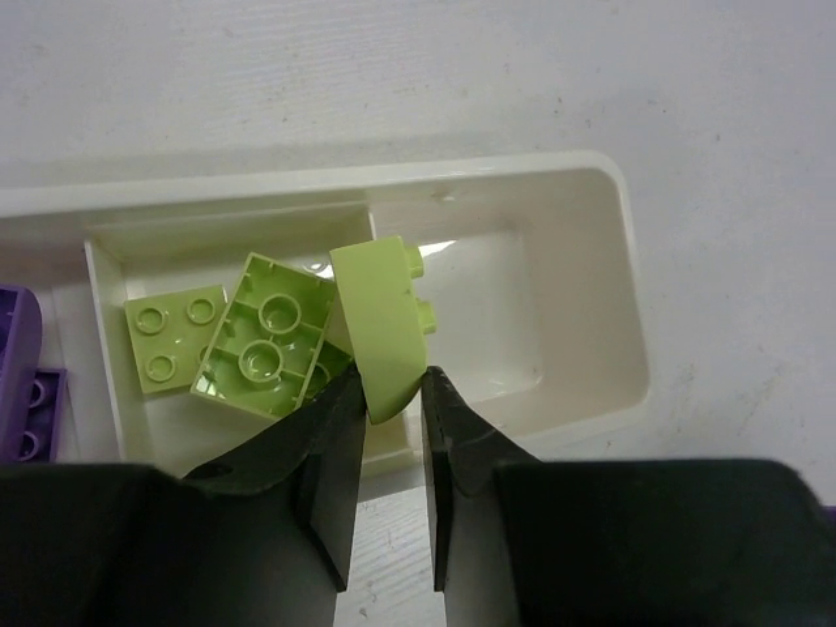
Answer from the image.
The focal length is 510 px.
Project the fingertip-to-purple brick at x=21, y=329 vector onto the approach axis: how long is it? Measure in centimetres.
Answer: 0.6
to reach the white tray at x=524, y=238 do the jaws go right? Return a boolean.
Answer: True
From the fingertips, how far forward (along the gripper axis) is the white tray? Measure in centimetres.
Answer: 9.2
State the lateral offset of the purple brick at x=21, y=329 with respect to the gripper tips. Measure in centimetres. Positive means right.
Answer: -10.6
